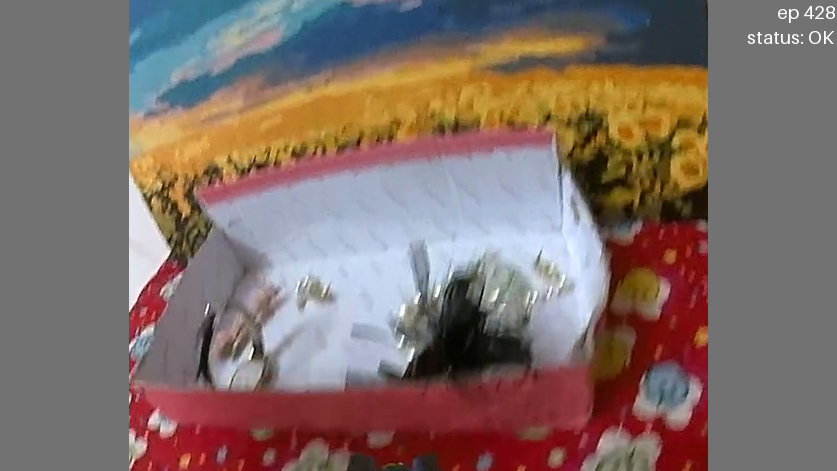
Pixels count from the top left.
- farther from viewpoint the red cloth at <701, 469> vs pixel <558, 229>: pixel <558, 229>
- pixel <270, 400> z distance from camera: 0.230 meters
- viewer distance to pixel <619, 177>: 0.326 meters
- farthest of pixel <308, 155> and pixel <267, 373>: pixel <308, 155>
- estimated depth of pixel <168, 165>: 0.395 meters
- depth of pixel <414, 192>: 0.343 meters
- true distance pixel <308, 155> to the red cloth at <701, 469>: 0.335 meters
